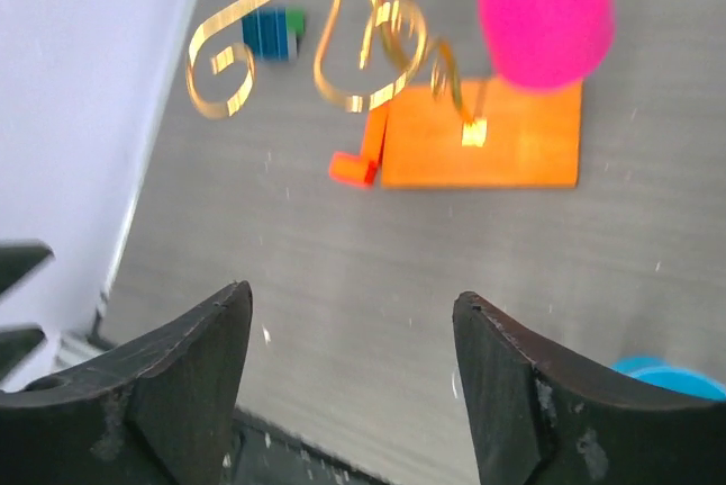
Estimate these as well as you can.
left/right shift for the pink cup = 11.2cm right.
